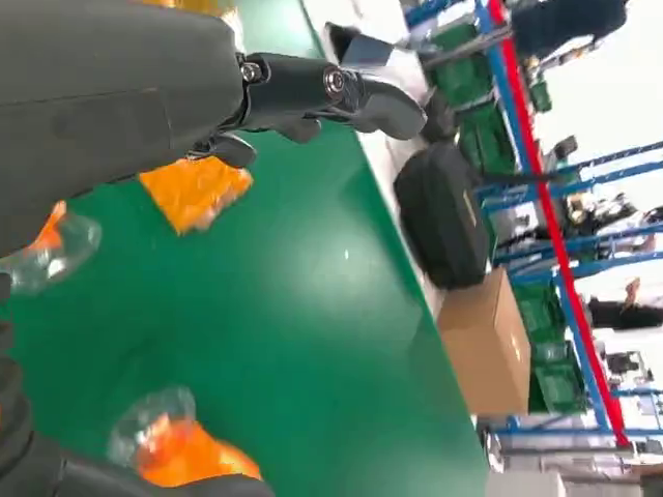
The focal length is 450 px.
What distance separates the spot at [370, 66] from the camera? Report lengths in millimeters. Return JSON.
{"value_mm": 909}
What is the depth value of the spot at [48, 251]? Report lengths in millimeters. Return JSON.
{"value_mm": 255}
how far is it the spot at [428, 98] to the spot at [370, 66]
Report lengths in millimeters. Return JSON.
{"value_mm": 223}
What's the camera's distance to the spot at [439, 109]? Report lengths in millimeters. Return JSON.
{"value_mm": 1076}
What is the depth value of the spot at [428, 98]? Report lengths in millimeters. Return JSON.
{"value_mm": 1070}
